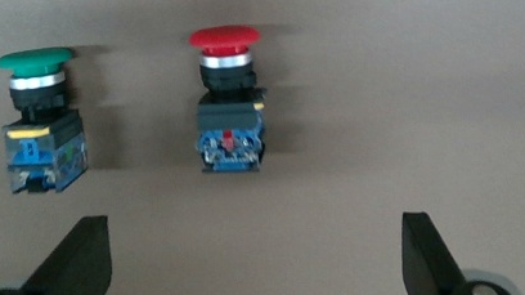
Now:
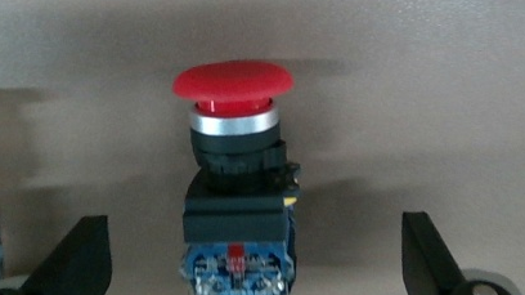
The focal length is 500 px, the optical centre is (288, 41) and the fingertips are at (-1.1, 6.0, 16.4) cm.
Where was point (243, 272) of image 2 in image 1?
[232, 147]
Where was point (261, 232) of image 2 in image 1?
[242, 124]
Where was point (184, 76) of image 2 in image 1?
[195, 34]
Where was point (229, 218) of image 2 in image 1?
[223, 115]
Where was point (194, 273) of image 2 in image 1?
[204, 149]
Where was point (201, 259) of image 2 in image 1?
[207, 140]
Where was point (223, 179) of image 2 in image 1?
[219, 93]
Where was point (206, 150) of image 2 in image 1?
[208, 76]
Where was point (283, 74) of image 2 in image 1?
[255, 32]
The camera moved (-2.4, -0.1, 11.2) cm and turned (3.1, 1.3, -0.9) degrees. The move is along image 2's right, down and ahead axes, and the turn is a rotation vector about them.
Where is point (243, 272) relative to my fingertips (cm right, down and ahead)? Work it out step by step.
In image 1: (232, 147)
Lens distortion: small
With the camera's turn undone = (232, 147) rotated by (-3.1, -1.3, 0.9) degrees = (218, 175)
Parallax in y = 175 − 272 = -97 px
Pixels from centre = 175 − 41 = 134 px
Depth = (focal length × move down − pixels from centre × move ahead) / parallax = (500 × (-0.1) − 134 × 11.2) / (-97) = (-50 − 1500.8) / (-97) = -1550.8 / (-97) = 16.0 cm
Right of the camera = (x − centre x) × depth / focal length = (243 − 288) × 16.0 / 500 = -1.4 cm
Down from the camera = (y − centre y) × depth / focal length = (272 − 41) × 16.0 / 500 = 7.4 cm
Offset = (right, down, depth) − fingertips = (-1.4, 7.4, 16.0) − (-1.1, 6.0, 16.4) = (-0.3, 1.4, -0.4) cm
Between the fingers? maybe
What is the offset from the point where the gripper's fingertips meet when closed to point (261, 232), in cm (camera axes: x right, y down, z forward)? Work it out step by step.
In image 1: (242, 124)
Lens distortion: small
With the camera's turn undone = (242, 124) rotated by (-3.1, -1.3, 0.9) degrees = (228, 151)
Parallax in y = 151 − 232 = -81 px
Pixels from centre = 151 − 41 = 110 px
Depth = (focal length × move down − pixels from centre × move ahead) / parallax = (500 × (-0.1) − 110 × 11.2) / (-81) = (-50 − 1232) / (-81) = -1282 / (-81) = 15.8 cm
Right of the camera = (x − centre x) × depth / focal length = (261 − 288) × 15.8 / 500 = -0.9 cm
Down from the camera = (y − centre y) × depth / focal length = (232 − 41) × 15.8 / 500 = 6.0 cm
Offset = (right, down, depth) − fingertips = (-0.9, 6.0, 15.8) − (-1.1, 6.0, 16.4) = (0.2, 0.0, -0.6) cm
Between the fingers? yes
